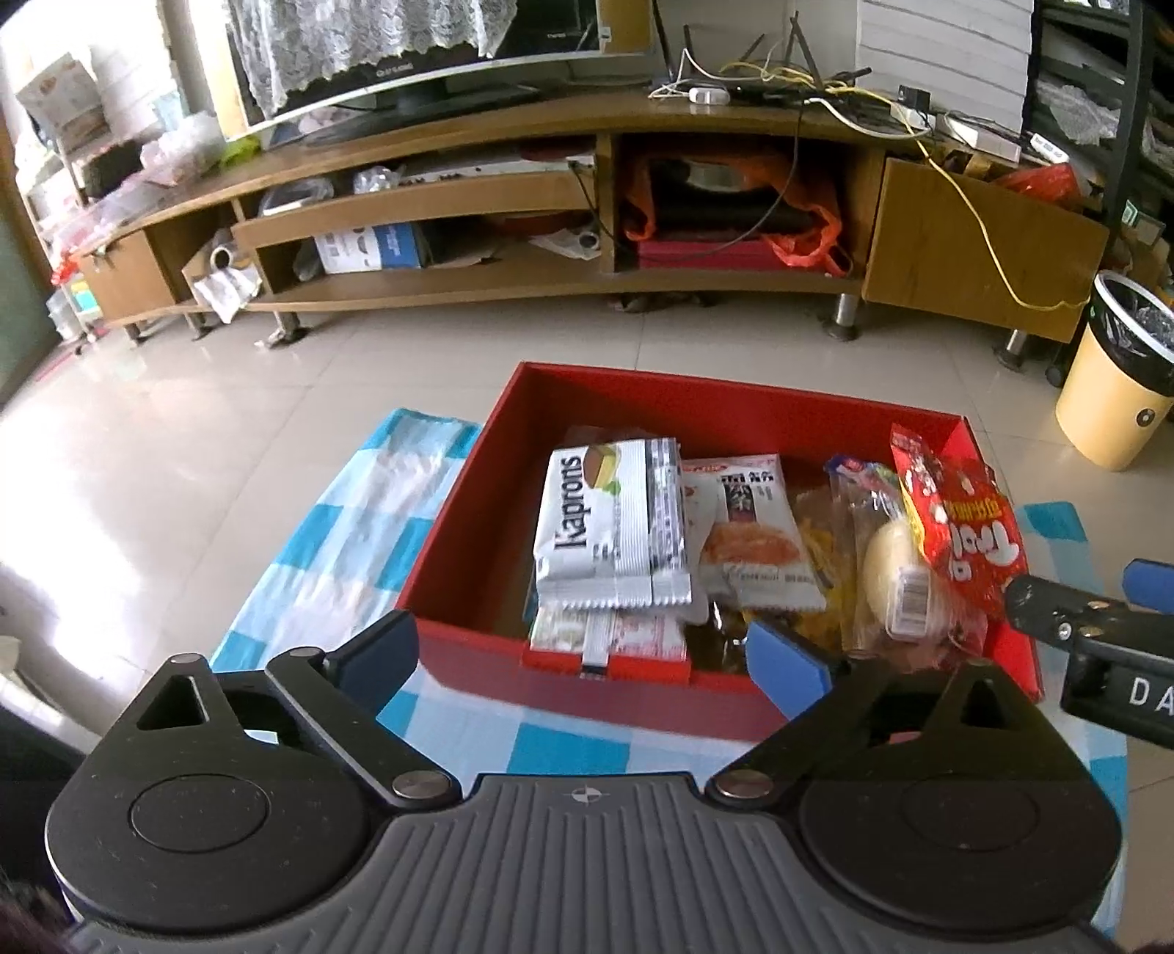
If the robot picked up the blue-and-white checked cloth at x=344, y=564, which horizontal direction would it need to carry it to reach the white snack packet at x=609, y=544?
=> right
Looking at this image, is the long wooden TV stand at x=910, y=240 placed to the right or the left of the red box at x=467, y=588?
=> right
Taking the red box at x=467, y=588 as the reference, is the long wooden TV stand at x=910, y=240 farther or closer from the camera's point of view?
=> farther
